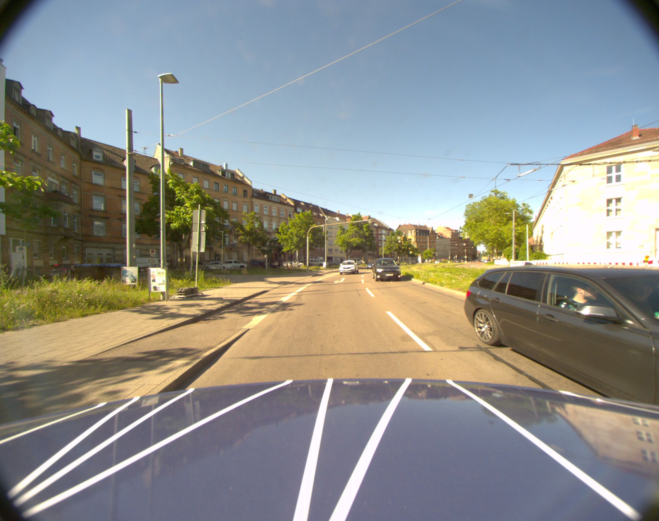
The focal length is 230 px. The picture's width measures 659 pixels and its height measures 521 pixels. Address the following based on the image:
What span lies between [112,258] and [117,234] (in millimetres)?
3512

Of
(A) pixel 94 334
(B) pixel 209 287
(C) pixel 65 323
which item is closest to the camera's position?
(A) pixel 94 334

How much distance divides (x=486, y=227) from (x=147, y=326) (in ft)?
194

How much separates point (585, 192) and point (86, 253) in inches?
2478

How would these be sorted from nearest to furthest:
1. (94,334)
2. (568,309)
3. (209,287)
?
(568,309)
(94,334)
(209,287)

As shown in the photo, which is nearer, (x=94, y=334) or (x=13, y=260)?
(x=94, y=334)

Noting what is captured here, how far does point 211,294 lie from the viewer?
37.7 ft

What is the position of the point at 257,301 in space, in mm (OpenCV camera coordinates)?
(-3254, 1684, 10219)

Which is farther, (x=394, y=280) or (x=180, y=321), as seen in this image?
(x=394, y=280)

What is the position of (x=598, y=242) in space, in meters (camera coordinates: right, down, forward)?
(29.29, -2.28, 25.28)

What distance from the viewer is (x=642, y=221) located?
76.9 ft

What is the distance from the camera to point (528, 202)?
5073 centimetres

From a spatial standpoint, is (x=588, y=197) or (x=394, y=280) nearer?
(x=394, y=280)

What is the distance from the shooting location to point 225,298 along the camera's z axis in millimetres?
10300

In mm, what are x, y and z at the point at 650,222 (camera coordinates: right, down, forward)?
(31921, -3994, 23113)

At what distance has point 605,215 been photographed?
25.0m

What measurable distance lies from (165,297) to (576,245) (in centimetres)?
3867

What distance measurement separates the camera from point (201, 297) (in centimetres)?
1048

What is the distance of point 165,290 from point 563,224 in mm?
39555

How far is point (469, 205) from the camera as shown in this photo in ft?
188

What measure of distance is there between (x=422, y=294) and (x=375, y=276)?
6.67m

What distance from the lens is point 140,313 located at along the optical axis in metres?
7.23

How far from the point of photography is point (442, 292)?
1093 cm
